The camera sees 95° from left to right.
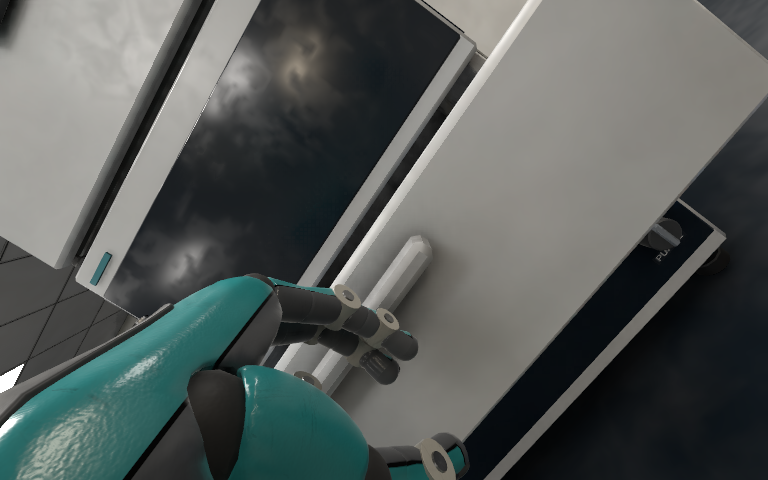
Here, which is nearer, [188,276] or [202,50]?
[202,50]

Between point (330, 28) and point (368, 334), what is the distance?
0.279m

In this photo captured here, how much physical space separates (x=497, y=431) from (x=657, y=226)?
25.3 cm

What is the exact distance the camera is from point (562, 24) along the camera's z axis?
138mm

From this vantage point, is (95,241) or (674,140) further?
(95,241)

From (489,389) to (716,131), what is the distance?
0.489 ft

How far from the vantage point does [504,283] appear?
0.531 ft

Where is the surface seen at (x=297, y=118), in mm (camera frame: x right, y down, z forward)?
(-76, -107, 310)

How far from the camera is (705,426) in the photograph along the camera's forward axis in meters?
0.276

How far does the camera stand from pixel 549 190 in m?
0.152

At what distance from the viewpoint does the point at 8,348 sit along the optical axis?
2654 millimetres

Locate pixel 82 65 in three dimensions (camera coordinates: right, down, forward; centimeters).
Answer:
(-26.4, -15.3, 30.8)

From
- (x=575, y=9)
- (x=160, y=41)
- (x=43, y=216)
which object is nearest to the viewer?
(x=575, y=9)

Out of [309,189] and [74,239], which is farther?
[74,239]

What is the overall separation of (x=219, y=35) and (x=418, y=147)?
0.339 m

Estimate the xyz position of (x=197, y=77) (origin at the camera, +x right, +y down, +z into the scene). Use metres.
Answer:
(-0.163, -0.142, 0.307)

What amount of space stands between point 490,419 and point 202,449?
387mm

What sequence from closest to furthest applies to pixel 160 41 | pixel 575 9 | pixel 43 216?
pixel 575 9
pixel 160 41
pixel 43 216

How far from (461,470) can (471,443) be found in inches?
13.22

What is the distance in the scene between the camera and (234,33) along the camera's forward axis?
0.299 metres

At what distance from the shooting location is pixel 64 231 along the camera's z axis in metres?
0.341

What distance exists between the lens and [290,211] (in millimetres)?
328

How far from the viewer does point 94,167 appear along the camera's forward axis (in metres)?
0.327
